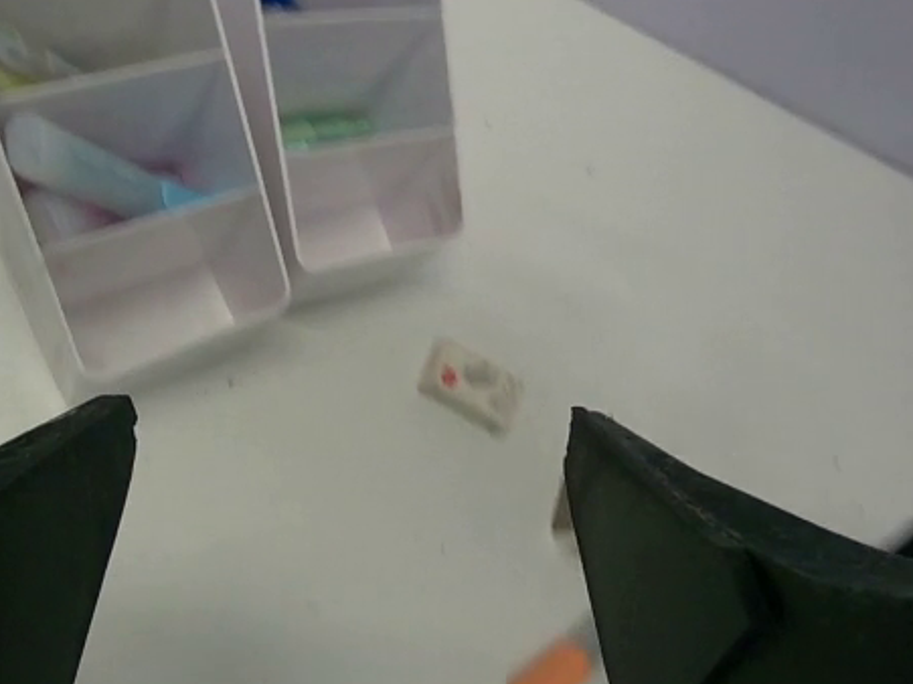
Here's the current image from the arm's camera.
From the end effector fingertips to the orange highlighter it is 0.324m.
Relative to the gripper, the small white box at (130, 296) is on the left.
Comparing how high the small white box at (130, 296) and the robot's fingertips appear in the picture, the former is higher.
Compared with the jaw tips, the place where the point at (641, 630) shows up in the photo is lower.
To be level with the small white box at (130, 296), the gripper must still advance 0.173m.
